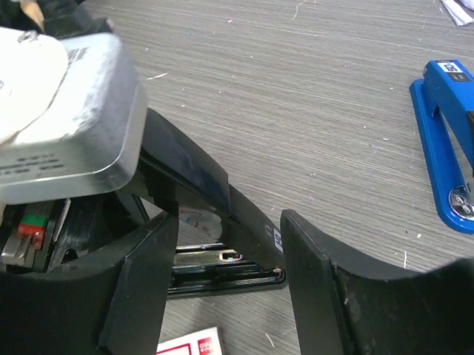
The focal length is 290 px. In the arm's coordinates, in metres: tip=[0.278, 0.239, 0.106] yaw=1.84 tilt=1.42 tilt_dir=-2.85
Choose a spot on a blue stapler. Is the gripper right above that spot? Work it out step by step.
Blue stapler: pixel (441, 95)
Spot straight below the gripper: (228, 215)
Offset right in the picture: about 0.169 m
Offset up in the picture: about 0.120 m
Picture right, in the arm's axes = (cos(yaw), sin(yaw)) = (cos(1.84), sin(1.84)) = (-0.266, 0.964)
Picture up, in the arm's axes = (-sin(yaw), cos(yaw)) = (-0.964, -0.266)
Move = offset right * picture right + offset up * picture up = 0.169 * (-0.266, 0.964) + 0.120 * (-0.964, -0.266) = (-0.161, 0.131) m
New position = tip + move = (0.278, 0.239) + (-0.161, 0.131) = (0.117, 0.370) m
Length of the move = sqrt((-0.161)^2 + 0.131^2) = 0.208 m
Lined up (within 0.02 m)? 0.208 >= 0.02, so no
